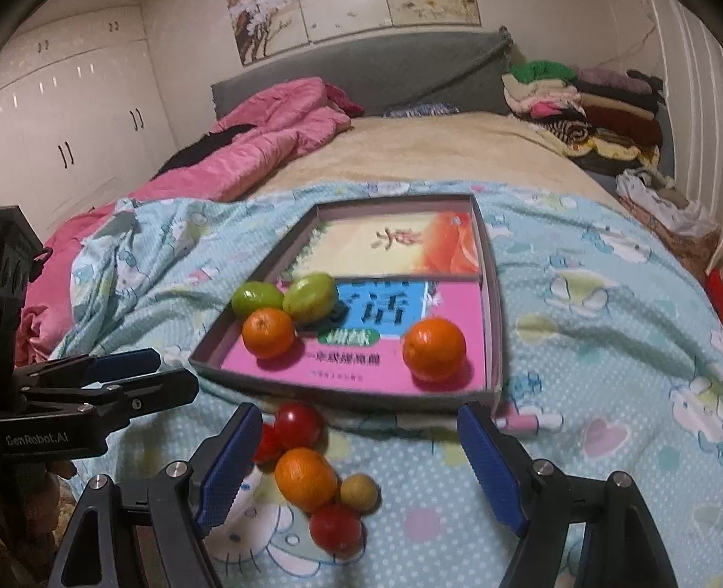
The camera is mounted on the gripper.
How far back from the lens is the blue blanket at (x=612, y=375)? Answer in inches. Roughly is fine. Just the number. 6
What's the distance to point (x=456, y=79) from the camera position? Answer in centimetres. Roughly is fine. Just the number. 147
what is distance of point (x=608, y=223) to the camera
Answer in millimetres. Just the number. 306
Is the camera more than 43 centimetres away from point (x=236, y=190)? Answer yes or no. yes
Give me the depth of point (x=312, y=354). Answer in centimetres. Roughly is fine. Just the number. 23
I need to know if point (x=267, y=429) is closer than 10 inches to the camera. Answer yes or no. yes
